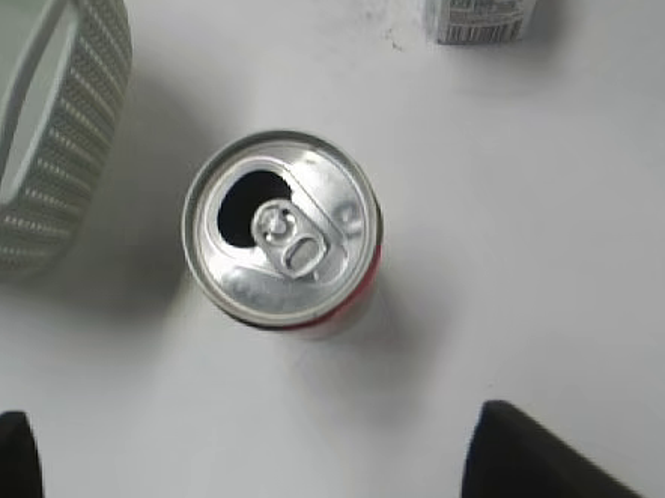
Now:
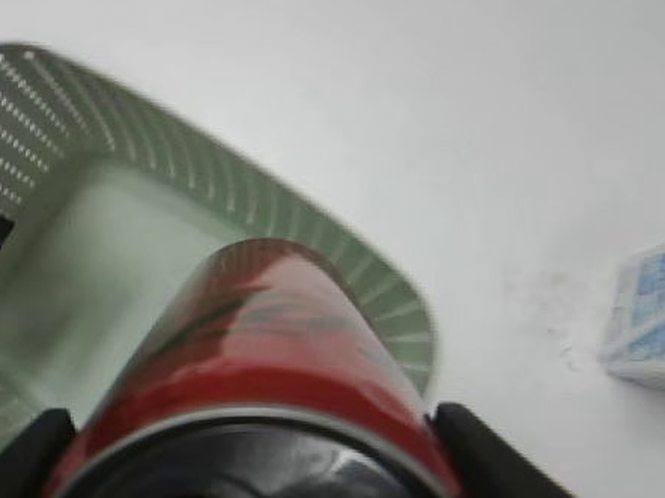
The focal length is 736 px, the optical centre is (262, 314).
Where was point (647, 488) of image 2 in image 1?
[500, 149]
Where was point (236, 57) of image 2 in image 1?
out of view
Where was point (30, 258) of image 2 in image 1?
out of view
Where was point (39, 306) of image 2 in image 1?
out of view
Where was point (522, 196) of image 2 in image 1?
out of view
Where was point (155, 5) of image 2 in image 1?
out of view
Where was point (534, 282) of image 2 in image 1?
out of view
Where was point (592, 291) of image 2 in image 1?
out of view
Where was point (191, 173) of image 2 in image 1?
out of view
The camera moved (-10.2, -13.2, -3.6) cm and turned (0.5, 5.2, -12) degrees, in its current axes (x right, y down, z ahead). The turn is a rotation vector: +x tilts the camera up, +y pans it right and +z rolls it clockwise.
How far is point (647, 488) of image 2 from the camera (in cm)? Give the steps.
Same point in image 1: (500, 149)
Lens distortion: small
Without the rotation = (500, 149) rotated by (-0.5, -5.2, 12) degrees = (456, 205)
Shift in y = 205 - 488 = -283 px
Pixels from centre = 205 - 314 = -109 px
Depth = (focal length * move down - pixels from centre * move ahead) / shift = (736 * (-13.2) - (-109) * (-3.6)) / (-283) = (-9715.2 - 392.4) / (-283) = -10107.6 / (-283) = 35.7 cm
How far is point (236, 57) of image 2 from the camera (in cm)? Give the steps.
Same point in image 1: out of view, so can't triangulate
Depth by eye: about 39.3 cm
